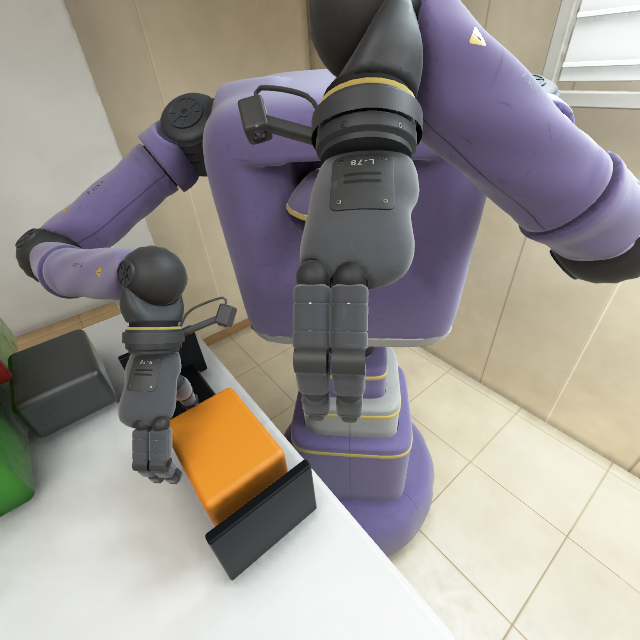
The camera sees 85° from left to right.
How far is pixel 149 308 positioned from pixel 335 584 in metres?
0.360

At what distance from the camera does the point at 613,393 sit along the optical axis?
1.217 meters

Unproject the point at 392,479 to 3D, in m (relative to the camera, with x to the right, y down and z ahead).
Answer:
(0.208, 0.457, 0.989)

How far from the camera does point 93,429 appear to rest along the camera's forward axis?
55.0 cm

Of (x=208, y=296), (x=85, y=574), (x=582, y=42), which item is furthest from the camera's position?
(x=208, y=296)

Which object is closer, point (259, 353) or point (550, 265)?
point (550, 265)

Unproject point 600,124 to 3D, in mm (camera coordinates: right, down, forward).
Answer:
(774, -539, 951)

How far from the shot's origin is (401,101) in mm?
179

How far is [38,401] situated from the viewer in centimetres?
50.7

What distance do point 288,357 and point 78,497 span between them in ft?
4.772

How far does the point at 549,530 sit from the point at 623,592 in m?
0.210

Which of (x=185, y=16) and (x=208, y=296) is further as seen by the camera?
(x=208, y=296)

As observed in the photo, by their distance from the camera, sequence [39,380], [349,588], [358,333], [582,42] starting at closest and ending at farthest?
[358,333] < [349,588] < [39,380] < [582,42]

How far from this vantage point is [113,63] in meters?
1.236

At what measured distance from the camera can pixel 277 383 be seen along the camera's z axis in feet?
5.767

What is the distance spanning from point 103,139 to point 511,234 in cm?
147.1

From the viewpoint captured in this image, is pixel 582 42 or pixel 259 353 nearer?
pixel 582 42

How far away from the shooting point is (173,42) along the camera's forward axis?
4.319ft

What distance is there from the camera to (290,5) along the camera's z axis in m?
1.515

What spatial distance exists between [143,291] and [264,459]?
228 millimetres

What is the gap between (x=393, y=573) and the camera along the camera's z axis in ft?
1.225

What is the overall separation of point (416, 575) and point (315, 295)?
1249mm

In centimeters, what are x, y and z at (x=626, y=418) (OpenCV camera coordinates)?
(108.2, 34.8, 121.8)
